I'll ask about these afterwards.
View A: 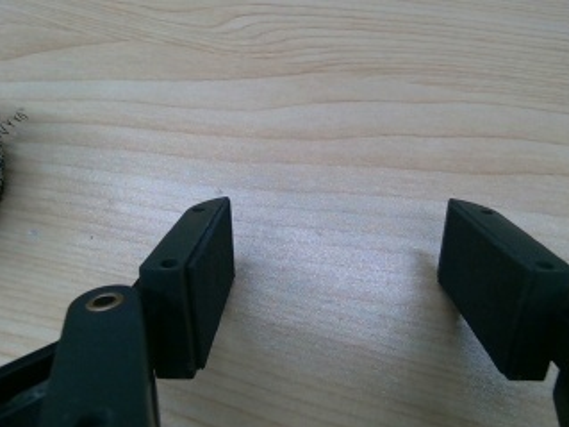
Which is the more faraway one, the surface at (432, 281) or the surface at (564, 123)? the surface at (564, 123)
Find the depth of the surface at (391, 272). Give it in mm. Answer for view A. 109 mm
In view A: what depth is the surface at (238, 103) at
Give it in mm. 142 mm
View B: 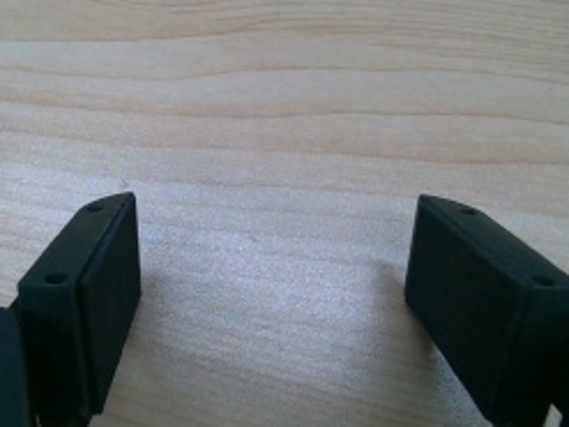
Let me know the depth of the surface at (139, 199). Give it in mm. 118 mm
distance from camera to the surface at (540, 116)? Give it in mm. 145 mm
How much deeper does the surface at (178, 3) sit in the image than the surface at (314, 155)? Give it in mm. 22 mm
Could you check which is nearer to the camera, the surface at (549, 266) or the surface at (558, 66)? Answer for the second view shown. the surface at (549, 266)
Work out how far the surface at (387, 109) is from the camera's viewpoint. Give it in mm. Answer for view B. 140 mm
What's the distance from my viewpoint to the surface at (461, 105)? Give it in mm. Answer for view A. 140 mm
